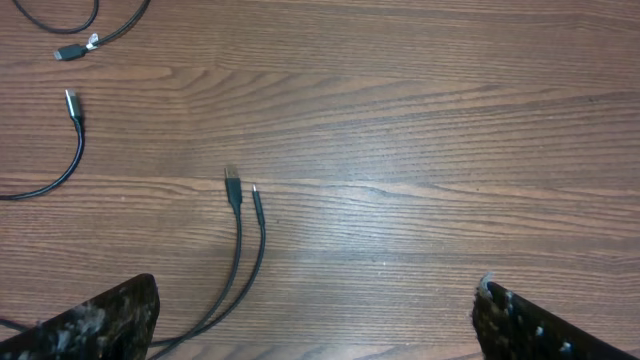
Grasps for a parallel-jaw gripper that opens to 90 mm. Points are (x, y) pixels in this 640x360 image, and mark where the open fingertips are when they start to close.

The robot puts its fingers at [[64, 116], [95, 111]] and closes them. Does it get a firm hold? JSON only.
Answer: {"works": true}

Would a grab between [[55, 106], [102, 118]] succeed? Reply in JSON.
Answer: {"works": true}

